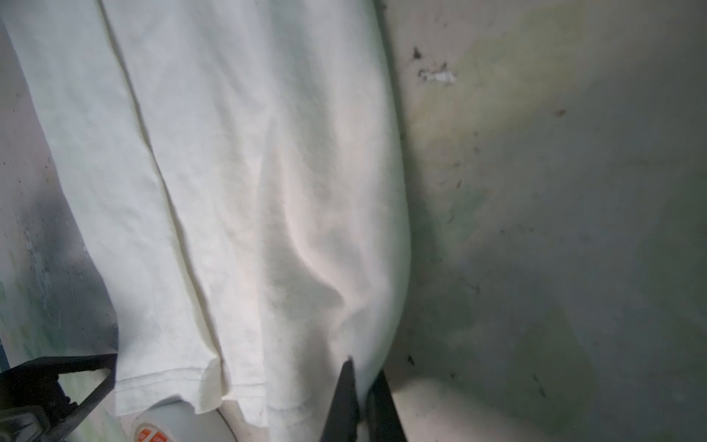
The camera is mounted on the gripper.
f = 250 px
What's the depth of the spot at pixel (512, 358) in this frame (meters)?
Roughly 0.082 meters.
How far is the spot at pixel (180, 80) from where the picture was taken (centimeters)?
It's about 11.6 centimeters away.
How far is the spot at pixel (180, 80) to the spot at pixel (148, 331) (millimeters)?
Straight line: 136 millimeters.
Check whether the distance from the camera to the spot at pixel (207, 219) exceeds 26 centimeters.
no
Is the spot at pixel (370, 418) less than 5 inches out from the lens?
yes
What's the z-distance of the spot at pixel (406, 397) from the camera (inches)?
Maybe 4.0 inches.
